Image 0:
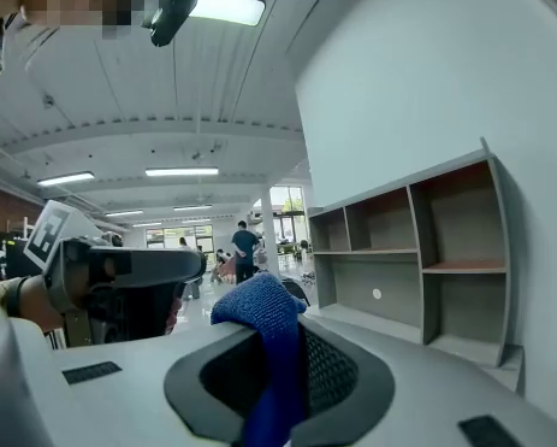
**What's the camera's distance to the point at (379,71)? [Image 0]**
0.63 m

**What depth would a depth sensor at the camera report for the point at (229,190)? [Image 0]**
4.55 m

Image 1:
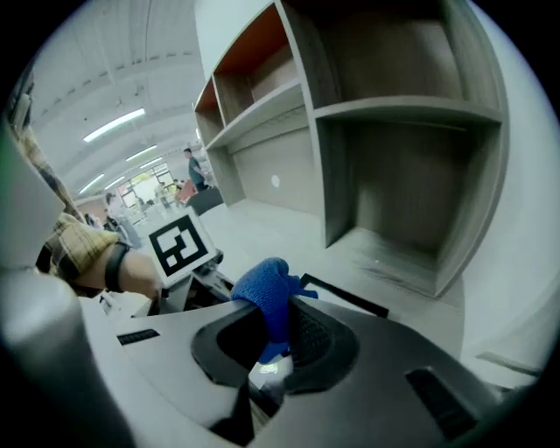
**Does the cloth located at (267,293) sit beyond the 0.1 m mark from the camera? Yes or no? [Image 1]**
no

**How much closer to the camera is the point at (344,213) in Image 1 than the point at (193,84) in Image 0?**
1.24 m

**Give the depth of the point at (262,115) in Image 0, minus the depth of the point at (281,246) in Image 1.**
1.98 m

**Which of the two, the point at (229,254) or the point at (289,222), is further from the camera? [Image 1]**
the point at (289,222)

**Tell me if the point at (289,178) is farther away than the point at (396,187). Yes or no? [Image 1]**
yes

